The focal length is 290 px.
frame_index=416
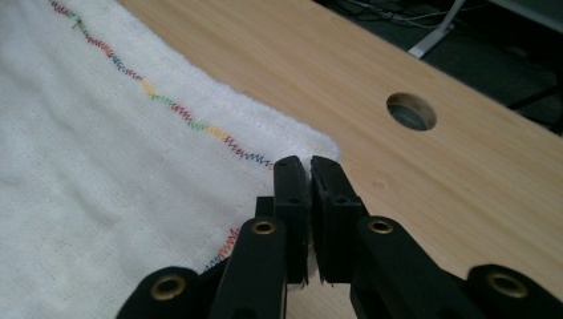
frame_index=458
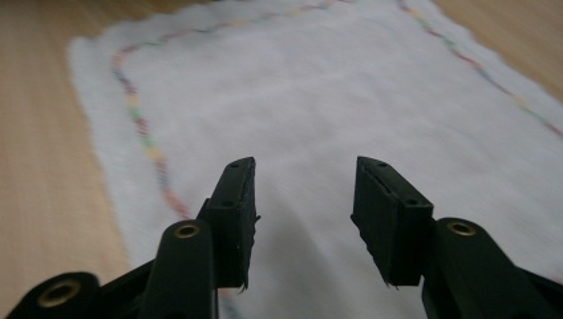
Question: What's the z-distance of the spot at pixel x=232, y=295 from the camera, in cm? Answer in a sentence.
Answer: The spot at pixel x=232, y=295 sits about 12.4 cm away.

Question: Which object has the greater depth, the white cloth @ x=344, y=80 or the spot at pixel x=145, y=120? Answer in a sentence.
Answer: That would be the white cloth @ x=344, y=80.

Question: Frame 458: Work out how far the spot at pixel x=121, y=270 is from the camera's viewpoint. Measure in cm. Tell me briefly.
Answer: Looks like 12.5 cm.

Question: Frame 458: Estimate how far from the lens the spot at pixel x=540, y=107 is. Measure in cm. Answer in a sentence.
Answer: That's 19.4 cm.

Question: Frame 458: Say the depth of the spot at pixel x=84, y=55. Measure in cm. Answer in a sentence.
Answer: It's roughly 18.7 cm from the lens.

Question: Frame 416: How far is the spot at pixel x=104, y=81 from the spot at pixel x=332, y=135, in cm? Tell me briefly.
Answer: Somewhere around 16.6 cm.

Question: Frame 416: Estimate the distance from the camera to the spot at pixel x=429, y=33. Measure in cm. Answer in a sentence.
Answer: It's about 157.3 cm away.

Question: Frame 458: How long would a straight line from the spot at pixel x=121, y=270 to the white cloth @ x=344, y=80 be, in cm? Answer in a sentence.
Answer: I'd say 16.6 cm.

